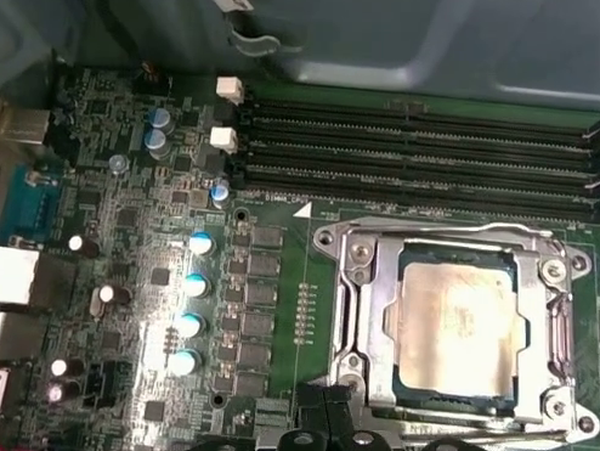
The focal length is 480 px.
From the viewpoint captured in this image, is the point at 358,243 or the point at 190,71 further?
the point at 190,71

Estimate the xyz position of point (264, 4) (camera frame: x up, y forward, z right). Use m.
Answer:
(0.073, 0.158, -0.012)

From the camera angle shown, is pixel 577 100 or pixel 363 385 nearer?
pixel 363 385

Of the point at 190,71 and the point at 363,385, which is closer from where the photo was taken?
the point at 363,385

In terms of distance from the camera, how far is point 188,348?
0.17 meters

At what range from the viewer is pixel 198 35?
0.562 feet

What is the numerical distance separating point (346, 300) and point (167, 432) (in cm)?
7.6

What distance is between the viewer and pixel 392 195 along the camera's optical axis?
181 millimetres

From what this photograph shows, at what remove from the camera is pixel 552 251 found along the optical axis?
0.577ft

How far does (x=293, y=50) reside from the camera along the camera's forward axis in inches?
7.16

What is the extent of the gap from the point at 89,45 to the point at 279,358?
135 millimetres

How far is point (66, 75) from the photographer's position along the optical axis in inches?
7.56

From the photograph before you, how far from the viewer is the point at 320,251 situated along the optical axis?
0.583 feet

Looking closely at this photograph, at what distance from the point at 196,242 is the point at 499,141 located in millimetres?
123

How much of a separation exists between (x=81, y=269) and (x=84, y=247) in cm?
1.2

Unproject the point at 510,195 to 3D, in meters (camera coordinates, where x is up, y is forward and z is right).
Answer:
(0.012, 0.183, 0.080)

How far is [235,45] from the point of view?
0.578 ft
